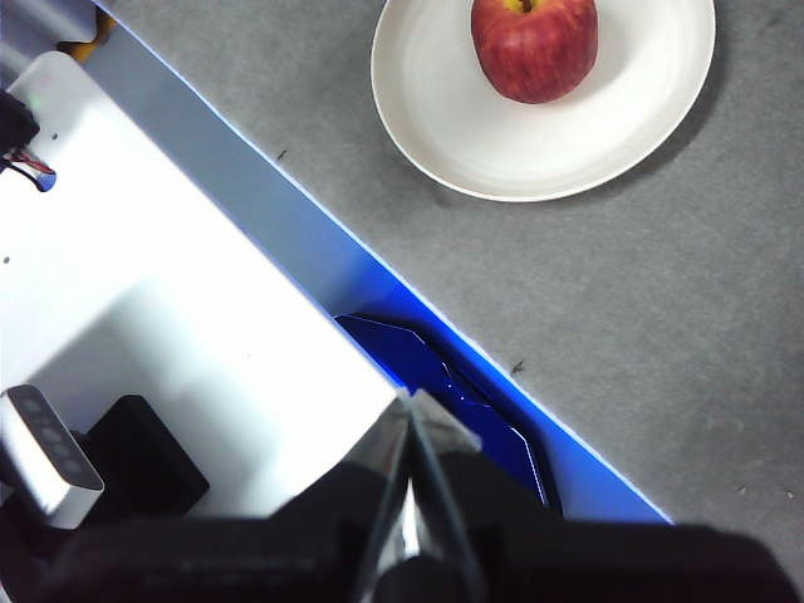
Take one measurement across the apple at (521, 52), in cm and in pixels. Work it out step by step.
Physical span ~ 6.6 cm
Opposite edges: (476, 52), (596, 52)
Apparent span = 596 - 476 = 120 px
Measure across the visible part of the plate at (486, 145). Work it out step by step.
Physical span ~ 19.1 cm
Opposite edges: (376, 101), (694, 101)
Apparent span = 694 - 376 = 318 px
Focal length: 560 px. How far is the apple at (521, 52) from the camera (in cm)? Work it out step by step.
Depth = focal length * physical span / apparent span = 560 * 6.6 / 120 = 30.8 cm
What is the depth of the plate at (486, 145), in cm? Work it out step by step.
Depth = focal length * physical span / apparent span = 560 * 19.1 / 318 = 33.6 cm
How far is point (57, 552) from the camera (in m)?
0.282
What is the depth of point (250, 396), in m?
0.373
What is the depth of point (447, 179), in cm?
35.5
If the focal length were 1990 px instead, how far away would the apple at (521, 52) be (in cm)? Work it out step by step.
Depth = focal length * physical span / apparent span = 1990 * 6.6 / 120 = 109.5 cm
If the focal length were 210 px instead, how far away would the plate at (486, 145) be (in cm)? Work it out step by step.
Depth = focal length * physical span / apparent span = 210 * 19.1 / 318 = 12.6 cm
